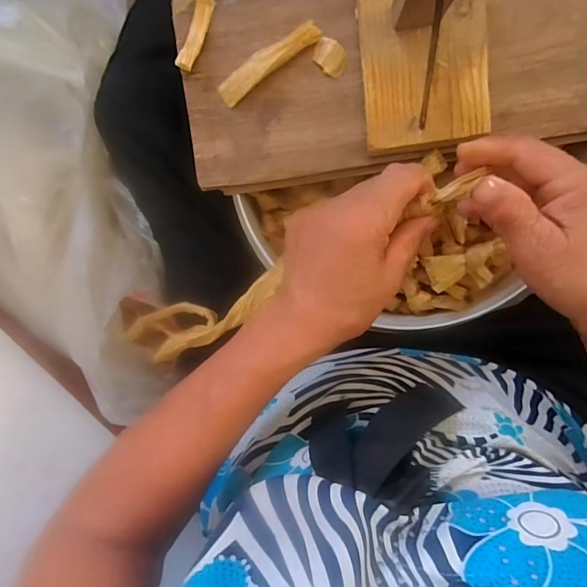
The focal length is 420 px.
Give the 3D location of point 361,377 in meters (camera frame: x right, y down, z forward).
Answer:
(0.051, 0.064, 0.319)

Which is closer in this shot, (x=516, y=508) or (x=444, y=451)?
(x=516, y=508)

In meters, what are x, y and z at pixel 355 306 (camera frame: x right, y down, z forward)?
(0.036, 0.007, 0.243)

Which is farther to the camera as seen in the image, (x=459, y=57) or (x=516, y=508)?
(x=459, y=57)

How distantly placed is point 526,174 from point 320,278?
13.7 centimetres

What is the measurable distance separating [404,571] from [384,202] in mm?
180

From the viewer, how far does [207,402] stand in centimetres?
25.3

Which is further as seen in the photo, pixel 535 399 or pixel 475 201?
pixel 535 399

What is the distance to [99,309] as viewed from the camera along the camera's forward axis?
1.035ft

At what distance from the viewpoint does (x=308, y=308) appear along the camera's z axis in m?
0.251

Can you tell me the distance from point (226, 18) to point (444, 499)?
378 millimetres

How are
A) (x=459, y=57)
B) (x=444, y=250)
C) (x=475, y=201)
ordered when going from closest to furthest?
(x=475, y=201), (x=459, y=57), (x=444, y=250)

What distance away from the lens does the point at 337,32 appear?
33.0 cm

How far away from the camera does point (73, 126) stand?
1.232 feet

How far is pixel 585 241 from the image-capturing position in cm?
22.3

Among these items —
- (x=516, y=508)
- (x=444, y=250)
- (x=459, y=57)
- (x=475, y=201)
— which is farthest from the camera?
(x=444, y=250)

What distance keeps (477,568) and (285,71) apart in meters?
0.344

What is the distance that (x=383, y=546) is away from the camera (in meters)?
0.191

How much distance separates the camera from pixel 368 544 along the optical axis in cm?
18.4

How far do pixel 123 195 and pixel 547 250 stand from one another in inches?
13.54

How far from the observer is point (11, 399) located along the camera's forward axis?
44.5 cm

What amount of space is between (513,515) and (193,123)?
345mm

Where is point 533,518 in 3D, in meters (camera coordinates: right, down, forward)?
(0.114, 0.106, 0.199)
